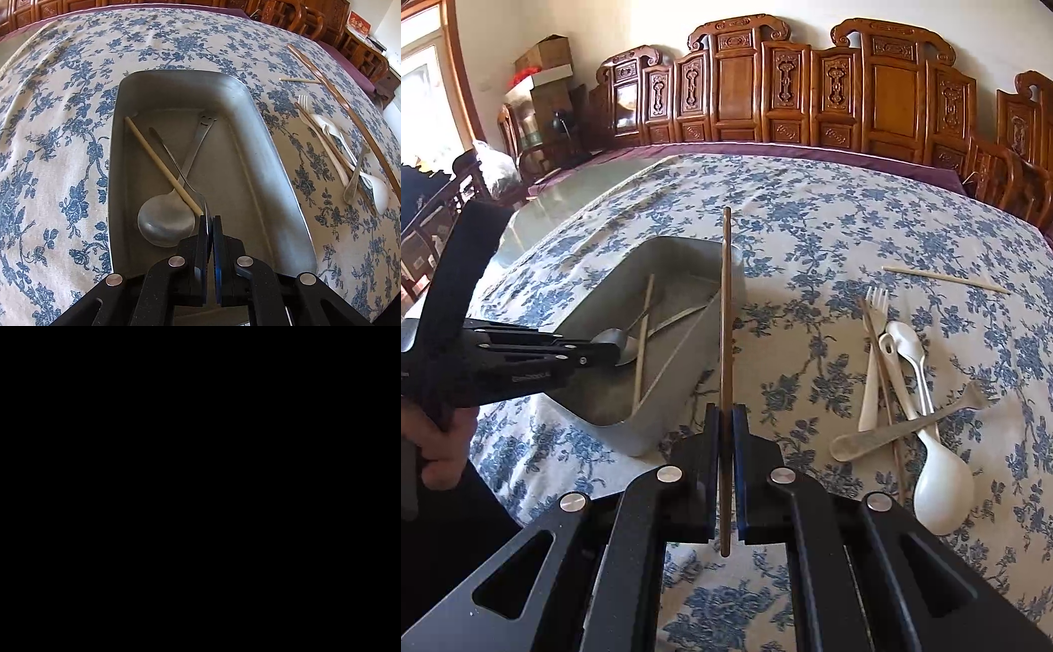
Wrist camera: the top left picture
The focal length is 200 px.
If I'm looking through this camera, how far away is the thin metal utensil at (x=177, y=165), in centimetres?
18.7 centimetres.
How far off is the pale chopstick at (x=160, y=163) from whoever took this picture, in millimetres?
173 millimetres.
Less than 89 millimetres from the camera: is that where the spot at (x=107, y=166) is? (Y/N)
N.
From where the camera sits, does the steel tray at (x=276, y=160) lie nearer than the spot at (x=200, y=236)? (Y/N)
N.
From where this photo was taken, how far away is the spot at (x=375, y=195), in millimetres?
201 millimetres.
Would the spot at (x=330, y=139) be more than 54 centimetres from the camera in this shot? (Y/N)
N.
